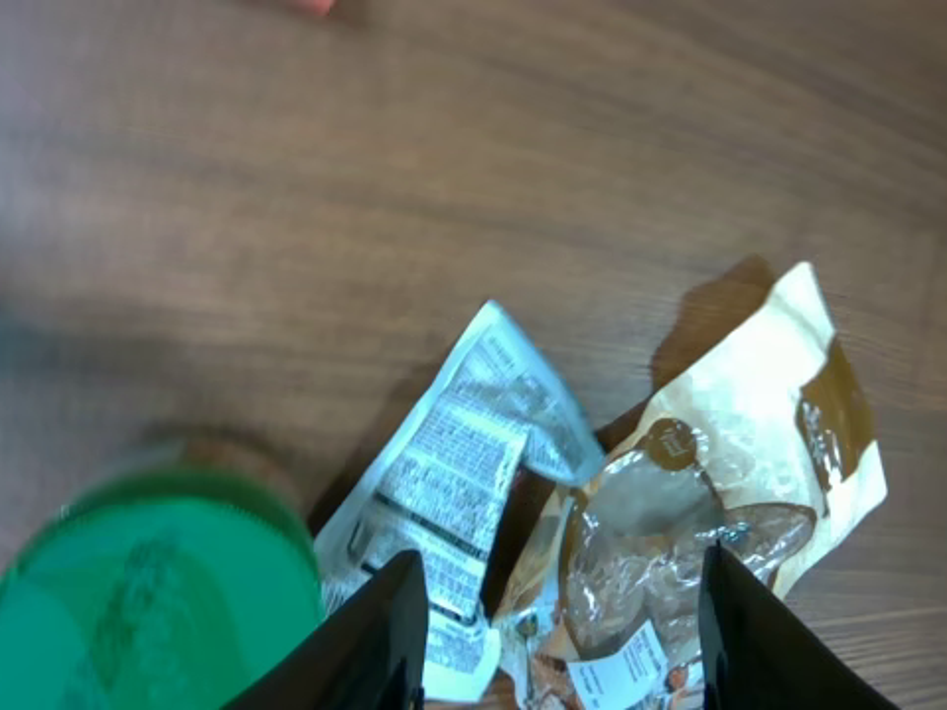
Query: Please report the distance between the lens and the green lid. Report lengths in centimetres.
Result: About 13.3 cm.
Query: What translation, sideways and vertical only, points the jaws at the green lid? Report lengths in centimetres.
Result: Left 8.7 cm / down 3.4 cm.
